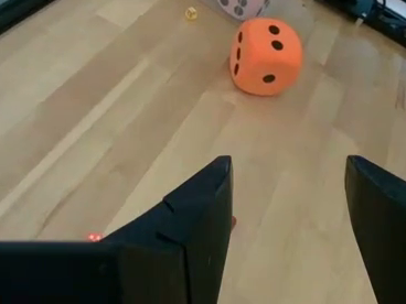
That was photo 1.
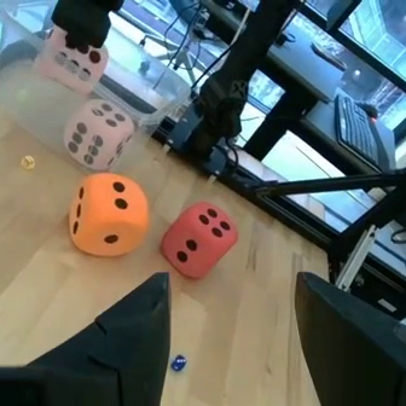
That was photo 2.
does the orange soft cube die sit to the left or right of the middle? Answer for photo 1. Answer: right
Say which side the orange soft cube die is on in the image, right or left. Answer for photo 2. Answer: left
